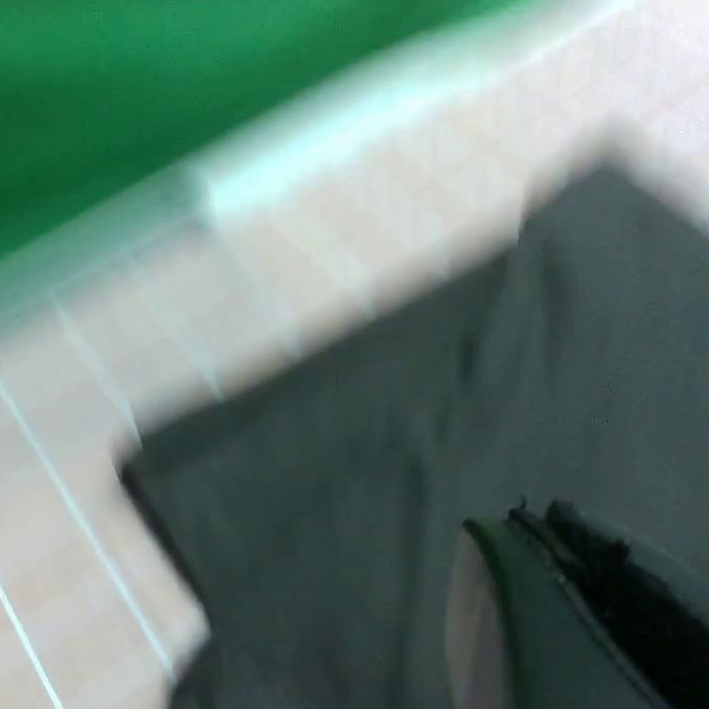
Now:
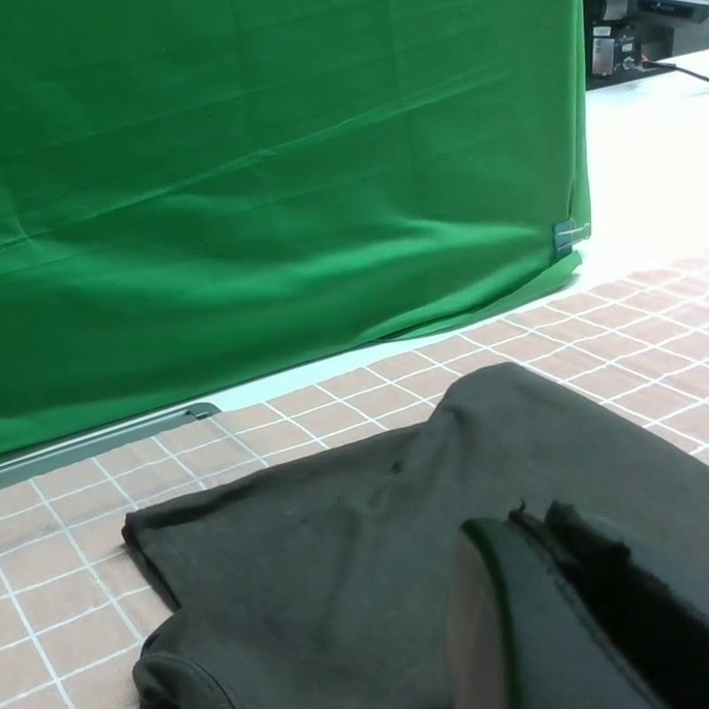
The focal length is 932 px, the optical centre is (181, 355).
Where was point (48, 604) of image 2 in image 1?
[38, 589]
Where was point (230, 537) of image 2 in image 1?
[258, 478]
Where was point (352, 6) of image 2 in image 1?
out of view
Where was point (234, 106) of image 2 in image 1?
out of view
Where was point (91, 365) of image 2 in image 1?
[47, 207]
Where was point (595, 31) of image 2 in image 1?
out of view
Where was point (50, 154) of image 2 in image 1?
out of view
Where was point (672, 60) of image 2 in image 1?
out of view
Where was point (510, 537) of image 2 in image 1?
on the gripper
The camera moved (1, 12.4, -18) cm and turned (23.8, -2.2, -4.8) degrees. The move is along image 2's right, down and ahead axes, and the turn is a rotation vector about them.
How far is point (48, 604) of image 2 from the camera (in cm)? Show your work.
Match in image 1: (38, 589)
Lens distortion: small
With the camera's turn undone = (38, 589) rotated by (-23.8, 2.2, 4.8) degrees = (5, 1061)
Shift in y = 1061 - 604 = 457 px
Pixels from centre = 1061 - 355 = 706 px
Depth = (focal length · move down - pixels from centre · move ahead) / shift = (932 · 12.4 - 706 · (-18)) / 457 = (11556.8 - (-12708)) / 457 = 24264.8 / 457 = 53.1 cm
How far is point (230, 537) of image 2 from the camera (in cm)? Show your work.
Match in image 1: (258, 478)
Lens distortion: small
With the camera's turn undone = (258, 478) rotated by (-23.8, 2.2, 4.8) degrees = (280, 932)
Shift in y = 932 - 537 = 395 px
Pixels from centre = 932 - 355 = 577 px
Depth = (focal length · move down - pixels from centre · move ahead) / shift = (932 · 12.4 - 577 · (-18)) / 395 = (11556.8 - (-10386)) / 395 = 21942.8 / 395 = 55.6 cm
